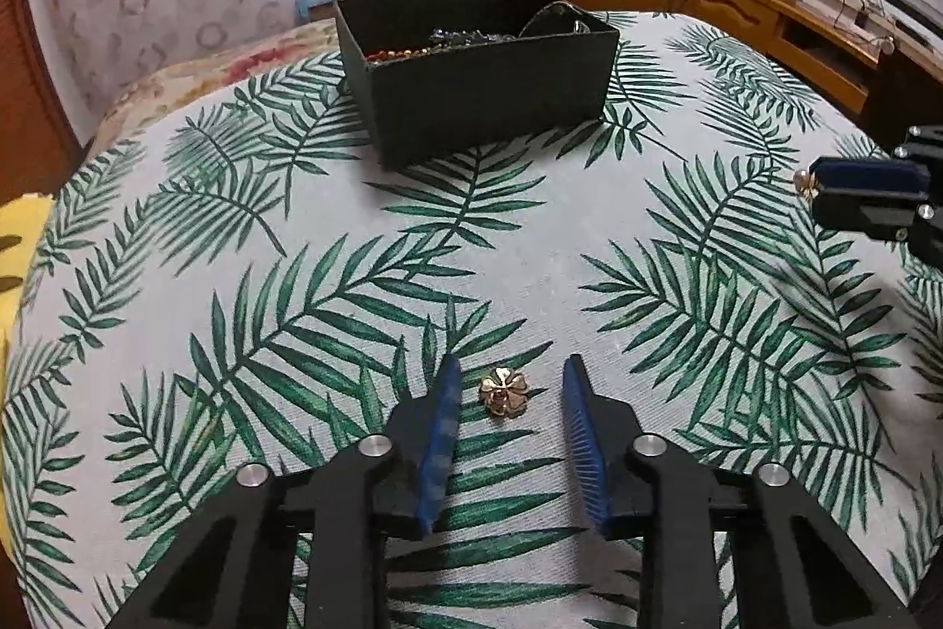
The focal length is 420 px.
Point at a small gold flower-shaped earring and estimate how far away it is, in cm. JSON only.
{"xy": [504, 390], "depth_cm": 12.6}
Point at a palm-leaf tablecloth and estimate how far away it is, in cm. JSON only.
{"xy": [649, 277], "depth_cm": 15.9}
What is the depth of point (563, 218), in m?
0.18
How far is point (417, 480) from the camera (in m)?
0.07
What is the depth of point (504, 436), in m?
0.12
